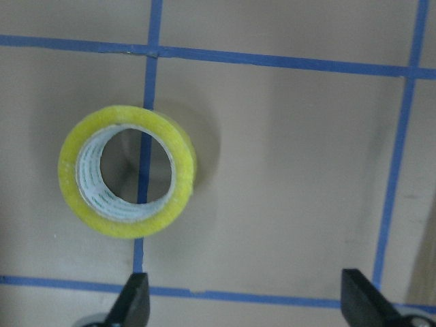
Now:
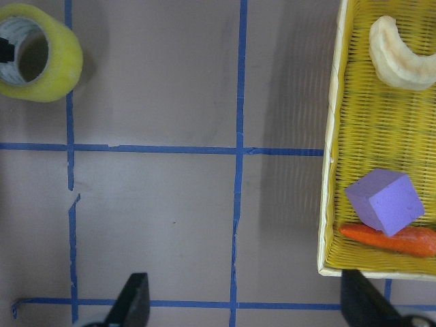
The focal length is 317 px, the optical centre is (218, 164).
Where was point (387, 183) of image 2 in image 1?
out of view
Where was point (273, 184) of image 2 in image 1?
out of view
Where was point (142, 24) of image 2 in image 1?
[254, 129]
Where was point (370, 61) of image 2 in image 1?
out of view
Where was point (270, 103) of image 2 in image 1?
[425, 246]
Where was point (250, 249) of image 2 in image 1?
out of view
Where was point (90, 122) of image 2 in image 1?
[167, 257]
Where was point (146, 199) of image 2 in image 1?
out of view
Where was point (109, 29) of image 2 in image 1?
[205, 133]
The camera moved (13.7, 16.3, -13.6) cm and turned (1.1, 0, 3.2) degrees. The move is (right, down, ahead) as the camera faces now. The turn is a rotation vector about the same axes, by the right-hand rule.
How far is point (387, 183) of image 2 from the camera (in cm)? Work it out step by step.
Match in image 1: out of view, so can't triangulate
Estimated depth ≈ 39.3 cm
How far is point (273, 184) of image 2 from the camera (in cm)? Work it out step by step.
Match in image 1: out of view, so can't triangulate
Estimated depth ≈ 46.3 cm
